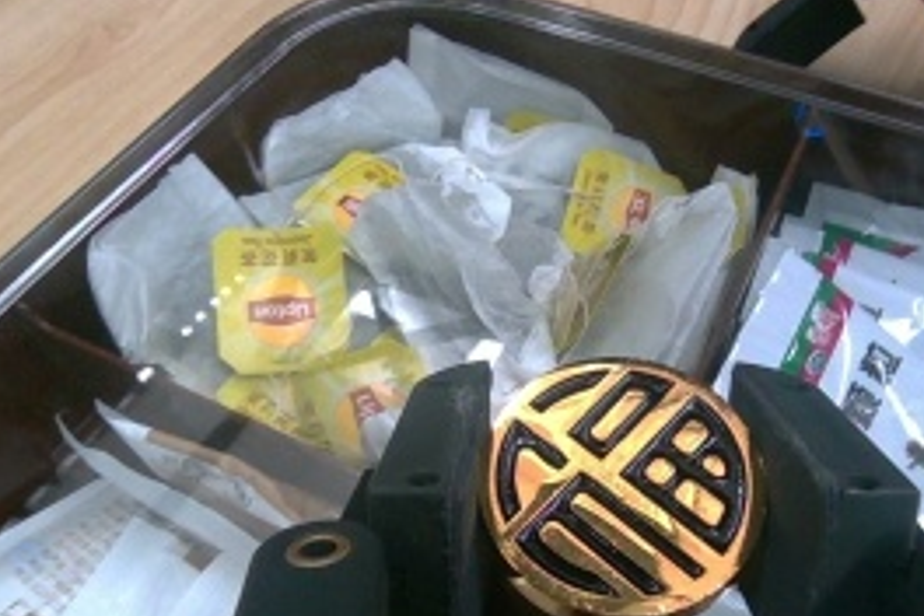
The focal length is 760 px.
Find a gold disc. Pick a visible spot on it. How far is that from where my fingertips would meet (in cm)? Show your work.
Where the fingertips would meet: pixel (603, 453), depth ≈ 11.4 cm
Gold disc: pixel (617, 498), depth ≈ 8.3 cm
Forward = object depth - fingertip depth = 8.3 - 11.4 = -3.1 cm
Right of the fingertips ≈ -0.1 cm
Down from the fingertips ≈ 0.3 cm
Straight-line distance = sqrt(forward^2 + right^2 + down^2) = sqrt((-3.1)^2 + (-0.1)^2 + 0.3^2) = 3.1 cm
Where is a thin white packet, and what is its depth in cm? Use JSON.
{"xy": [383, 113], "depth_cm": 19.6}
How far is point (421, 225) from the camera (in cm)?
15.1
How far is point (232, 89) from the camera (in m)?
0.17
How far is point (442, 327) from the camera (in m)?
0.16
